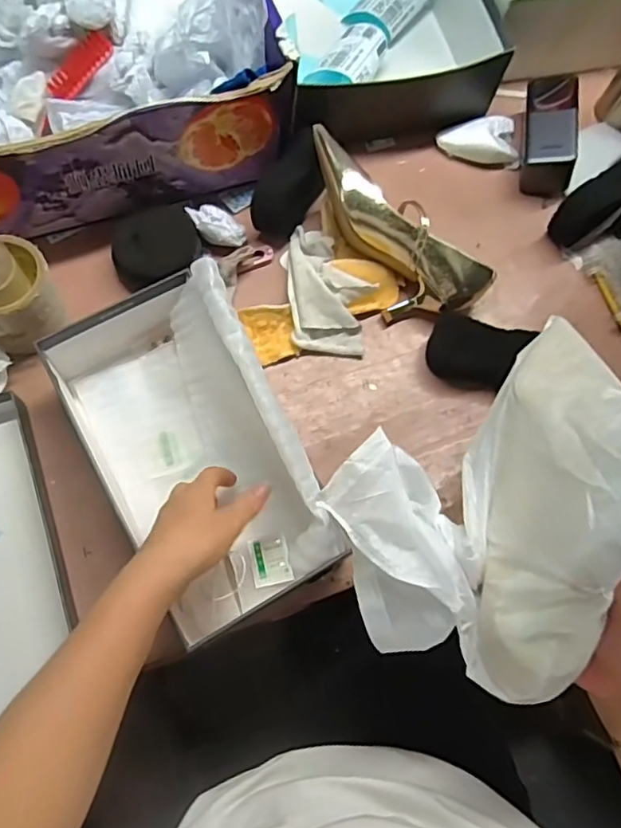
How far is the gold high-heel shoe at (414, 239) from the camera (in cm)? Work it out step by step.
Edge pixels: (312, 127), (492, 284)
Actual span across the view: about 24.8 cm
Span in the image = sqrt((492 - 312)^2 + (284 - 127)^2) = 239 px
Focal length: about 580 px
Depth = focal length * actual span / span in the image = 580 * 24.8 / 239 = 60.2 cm
